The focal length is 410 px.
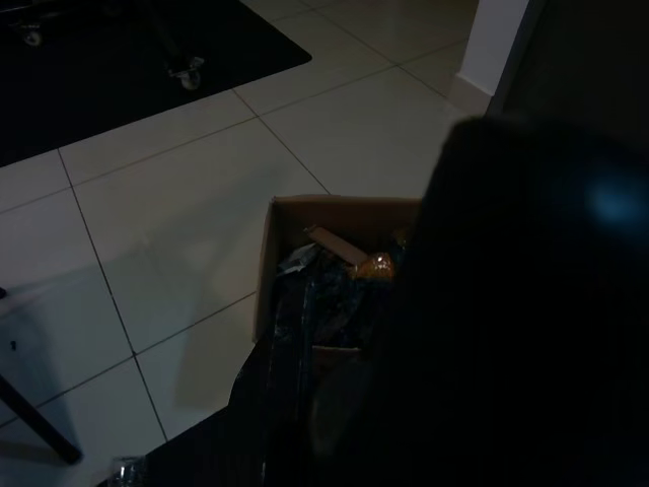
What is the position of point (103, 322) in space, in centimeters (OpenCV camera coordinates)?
(-40.9, 14.2, 72.8)

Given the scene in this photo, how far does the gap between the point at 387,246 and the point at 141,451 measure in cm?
48.8

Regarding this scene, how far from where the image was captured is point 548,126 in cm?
7.3

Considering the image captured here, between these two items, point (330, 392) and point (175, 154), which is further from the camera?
point (175, 154)

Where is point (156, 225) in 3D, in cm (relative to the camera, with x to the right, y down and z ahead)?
(-36.3, -3.8, 84.6)

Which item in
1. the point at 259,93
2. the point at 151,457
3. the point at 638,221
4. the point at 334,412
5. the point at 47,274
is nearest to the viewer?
the point at 638,221

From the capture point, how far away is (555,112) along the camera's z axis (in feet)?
2.97

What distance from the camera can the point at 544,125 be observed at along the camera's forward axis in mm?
73

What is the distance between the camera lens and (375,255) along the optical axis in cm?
64.4

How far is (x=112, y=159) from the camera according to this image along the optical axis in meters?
0.94

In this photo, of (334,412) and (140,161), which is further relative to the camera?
(140,161)

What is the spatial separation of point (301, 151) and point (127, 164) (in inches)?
16.00

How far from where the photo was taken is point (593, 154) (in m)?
0.07

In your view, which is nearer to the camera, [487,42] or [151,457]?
[151,457]

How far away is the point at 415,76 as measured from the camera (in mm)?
1091

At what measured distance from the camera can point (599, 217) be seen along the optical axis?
0.207ft

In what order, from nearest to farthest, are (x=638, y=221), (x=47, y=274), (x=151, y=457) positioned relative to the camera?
(x=638, y=221)
(x=151, y=457)
(x=47, y=274)

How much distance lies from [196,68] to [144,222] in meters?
0.45

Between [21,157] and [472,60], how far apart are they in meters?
1.09

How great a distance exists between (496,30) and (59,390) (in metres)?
1.11

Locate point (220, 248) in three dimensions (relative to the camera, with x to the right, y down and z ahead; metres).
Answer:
(-0.217, 0.008, 0.807)

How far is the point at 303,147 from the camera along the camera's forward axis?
955mm

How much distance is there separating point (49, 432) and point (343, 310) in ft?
1.44
